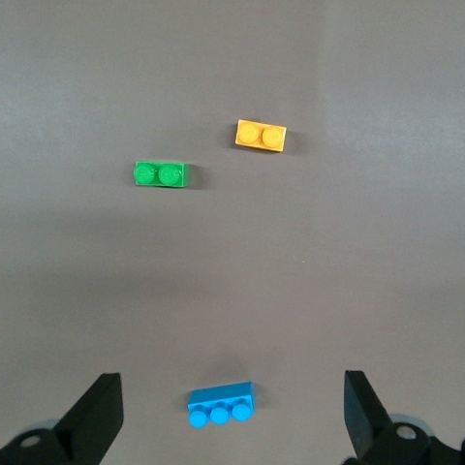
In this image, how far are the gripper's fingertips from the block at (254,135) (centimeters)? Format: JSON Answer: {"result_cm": 36.4}
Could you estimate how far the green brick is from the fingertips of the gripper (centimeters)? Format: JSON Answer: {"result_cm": 37.1}
